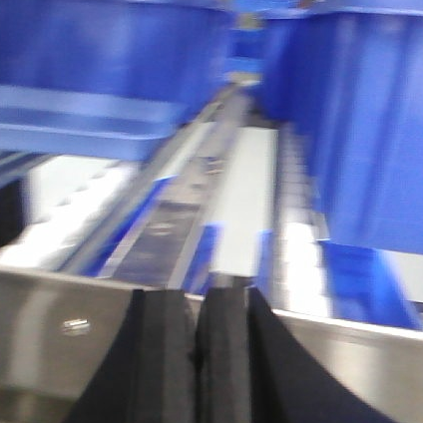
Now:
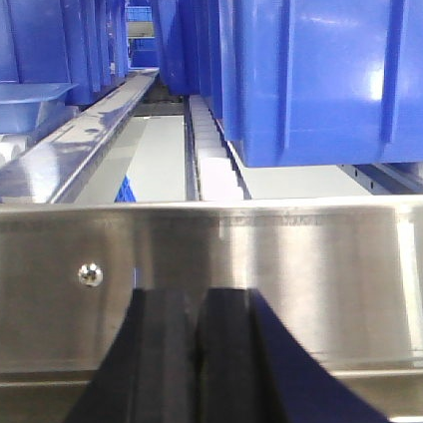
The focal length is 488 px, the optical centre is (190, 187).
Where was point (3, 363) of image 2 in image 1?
hidden
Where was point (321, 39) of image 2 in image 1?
[420, 143]
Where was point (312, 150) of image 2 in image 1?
[393, 237]
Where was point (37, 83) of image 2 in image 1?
[147, 97]
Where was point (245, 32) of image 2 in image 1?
[349, 125]
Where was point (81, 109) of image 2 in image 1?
[181, 124]
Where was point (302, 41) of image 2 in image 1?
[401, 142]
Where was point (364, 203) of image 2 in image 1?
out of view
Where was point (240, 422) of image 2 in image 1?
on the gripper
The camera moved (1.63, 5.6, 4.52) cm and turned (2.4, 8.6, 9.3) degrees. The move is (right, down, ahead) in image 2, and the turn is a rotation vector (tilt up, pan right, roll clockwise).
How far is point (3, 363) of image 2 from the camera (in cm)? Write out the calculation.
Same point in image 1: hidden, so can't triangulate
Depth by eye ≈ 19.8 cm
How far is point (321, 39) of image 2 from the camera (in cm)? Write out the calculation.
Same point in image 1: (420, 143)
Lens distortion: small
Corrected for the turn = (420, 143) rotated by (-2.4, -8.6, -9.3) degrees = (328, 137)
Disparity in y = 137 - 39 = 98 px
Pixels from centre = 137 - 187 = -50 px
Depth = (focal length · move down - pixels from centre · move ahead) / disparity = (488 · 5.6 - (-50) · 4.52) / 98 = (2732.8 - (-226)) / 98 = 2958.8 / 98 = 30.2 cm
